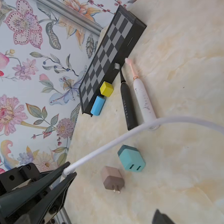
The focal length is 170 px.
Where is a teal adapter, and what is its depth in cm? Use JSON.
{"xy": [131, 158], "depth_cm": 32.5}
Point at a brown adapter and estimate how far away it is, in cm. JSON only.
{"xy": [112, 181], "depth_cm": 36.6}
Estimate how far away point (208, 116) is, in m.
0.251
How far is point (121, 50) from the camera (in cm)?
47.5
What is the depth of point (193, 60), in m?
0.296
